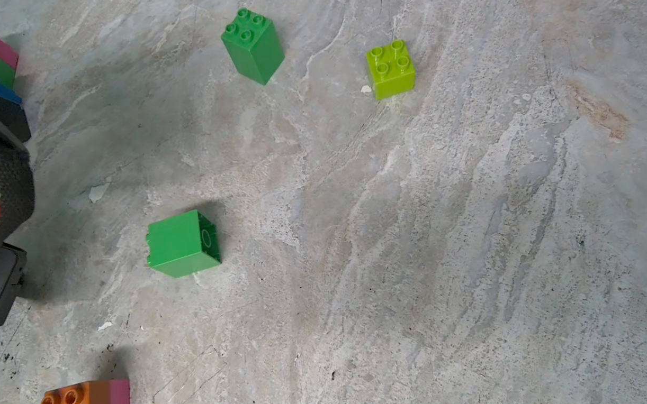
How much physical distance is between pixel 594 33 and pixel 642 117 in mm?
78

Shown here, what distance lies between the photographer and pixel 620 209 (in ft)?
0.81

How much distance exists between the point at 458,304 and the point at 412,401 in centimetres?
6.7

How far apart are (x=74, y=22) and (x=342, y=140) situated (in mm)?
338

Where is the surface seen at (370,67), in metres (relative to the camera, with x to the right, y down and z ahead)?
(0.038, -0.099, 0.302)

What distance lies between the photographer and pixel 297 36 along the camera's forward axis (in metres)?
0.35

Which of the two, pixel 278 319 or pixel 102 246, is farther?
pixel 102 246

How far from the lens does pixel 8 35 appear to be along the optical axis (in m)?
0.42

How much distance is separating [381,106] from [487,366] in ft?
0.66

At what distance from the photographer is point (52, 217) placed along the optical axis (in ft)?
1.03

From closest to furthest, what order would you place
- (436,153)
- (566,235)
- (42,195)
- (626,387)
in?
1. (626,387)
2. (566,235)
3. (436,153)
4. (42,195)

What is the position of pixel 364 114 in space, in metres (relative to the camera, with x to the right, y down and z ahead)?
(0.034, -0.066, 0.308)

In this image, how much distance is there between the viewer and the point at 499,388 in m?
0.21

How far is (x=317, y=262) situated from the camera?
0.863 feet

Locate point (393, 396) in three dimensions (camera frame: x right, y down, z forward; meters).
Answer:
(0.045, 0.118, 0.221)

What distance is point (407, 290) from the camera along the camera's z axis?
24.6 cm

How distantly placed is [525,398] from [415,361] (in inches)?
2.62

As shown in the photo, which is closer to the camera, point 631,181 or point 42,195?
point 631,181

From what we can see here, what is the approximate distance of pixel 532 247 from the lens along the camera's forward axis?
246mm

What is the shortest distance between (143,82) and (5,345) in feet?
0.81

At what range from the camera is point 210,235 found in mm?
275

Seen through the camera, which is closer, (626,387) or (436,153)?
(626,387)

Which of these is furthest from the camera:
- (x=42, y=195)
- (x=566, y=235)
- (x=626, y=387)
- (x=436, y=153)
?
(x=42, y=195)
